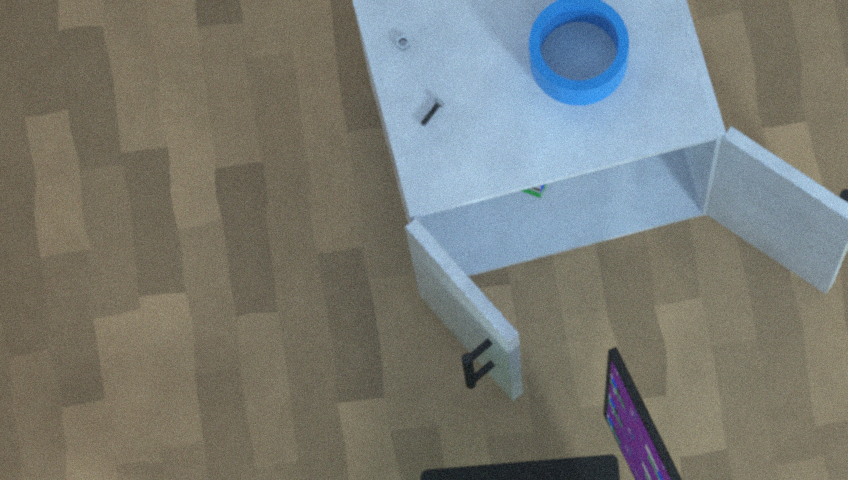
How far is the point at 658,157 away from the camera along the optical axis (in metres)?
2.92

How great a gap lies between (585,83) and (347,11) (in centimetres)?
47.0

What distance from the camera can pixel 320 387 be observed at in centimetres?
288.3

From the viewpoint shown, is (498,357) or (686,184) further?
(686,184)

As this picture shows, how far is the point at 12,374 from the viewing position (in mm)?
2903

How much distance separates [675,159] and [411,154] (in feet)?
1.31

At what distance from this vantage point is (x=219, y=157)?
295.2cm

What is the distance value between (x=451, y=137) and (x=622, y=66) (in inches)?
7.13

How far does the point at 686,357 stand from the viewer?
287.1cm

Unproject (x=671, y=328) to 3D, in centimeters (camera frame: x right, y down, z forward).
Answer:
(26.3, 9.4, 288.0)

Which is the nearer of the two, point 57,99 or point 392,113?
point 392,113

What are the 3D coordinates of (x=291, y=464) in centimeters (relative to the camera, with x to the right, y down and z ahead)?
(-14.0, 23.7, 286.3)

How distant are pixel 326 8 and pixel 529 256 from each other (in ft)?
1.19

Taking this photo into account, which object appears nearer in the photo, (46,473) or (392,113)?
(392,113)

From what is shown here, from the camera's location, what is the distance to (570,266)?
290.2 cm

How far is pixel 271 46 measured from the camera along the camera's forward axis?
2981mm

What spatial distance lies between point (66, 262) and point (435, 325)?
406 mm

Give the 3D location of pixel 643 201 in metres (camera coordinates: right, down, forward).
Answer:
(0.235, -0.041, 2.907)

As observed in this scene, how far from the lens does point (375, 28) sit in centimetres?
267.0

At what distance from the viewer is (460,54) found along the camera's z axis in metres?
2.66

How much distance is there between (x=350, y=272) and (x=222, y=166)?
0.18 m
